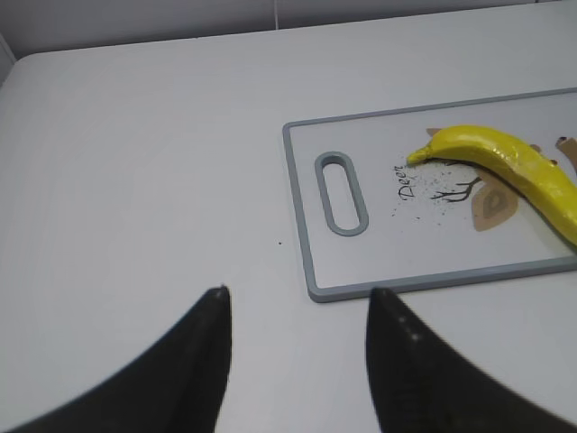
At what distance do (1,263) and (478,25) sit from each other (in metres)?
0.656

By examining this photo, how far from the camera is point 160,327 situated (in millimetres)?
372

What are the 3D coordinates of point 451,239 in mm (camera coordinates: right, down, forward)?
(145, 33, 403)

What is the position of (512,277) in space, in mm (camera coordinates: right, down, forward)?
(189, 63, 381)

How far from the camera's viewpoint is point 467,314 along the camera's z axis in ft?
1.187

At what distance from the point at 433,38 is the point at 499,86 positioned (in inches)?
5.08

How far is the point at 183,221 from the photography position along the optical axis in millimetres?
443

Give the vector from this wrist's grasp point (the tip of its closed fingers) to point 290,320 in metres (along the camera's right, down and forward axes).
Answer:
(-0.003, 0.065, 0.248)

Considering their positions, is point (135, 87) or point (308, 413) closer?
point (308, 413)

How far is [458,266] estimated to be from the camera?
38.5cm

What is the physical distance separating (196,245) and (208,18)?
1.308 feet

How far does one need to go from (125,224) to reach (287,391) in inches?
9.13

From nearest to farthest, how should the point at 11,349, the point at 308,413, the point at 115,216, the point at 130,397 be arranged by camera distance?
1. the point at 130,397
2. the point at 308,413
3. the point at 11,349
4. the point at 115,216

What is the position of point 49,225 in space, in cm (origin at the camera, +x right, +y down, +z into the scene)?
(-24.5, 2.2, 45.2)

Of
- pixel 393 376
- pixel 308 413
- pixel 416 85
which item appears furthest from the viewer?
pixel 416 85

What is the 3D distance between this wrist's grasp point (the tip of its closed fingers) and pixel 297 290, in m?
0.268

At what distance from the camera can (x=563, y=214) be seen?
0.386m

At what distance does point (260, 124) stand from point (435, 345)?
463 millimetres

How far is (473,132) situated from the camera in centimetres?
44.5

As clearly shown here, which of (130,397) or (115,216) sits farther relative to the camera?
(115,216)

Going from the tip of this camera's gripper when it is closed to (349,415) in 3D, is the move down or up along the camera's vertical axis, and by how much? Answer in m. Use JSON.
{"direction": "down", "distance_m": 0.119}

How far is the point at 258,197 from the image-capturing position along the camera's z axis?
456 mm

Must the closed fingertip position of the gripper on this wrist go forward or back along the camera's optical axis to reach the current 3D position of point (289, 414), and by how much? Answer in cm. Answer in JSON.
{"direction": "forward", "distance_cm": 20.2}

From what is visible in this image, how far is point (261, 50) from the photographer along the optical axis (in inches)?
25.00

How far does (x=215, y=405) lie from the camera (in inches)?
4.61
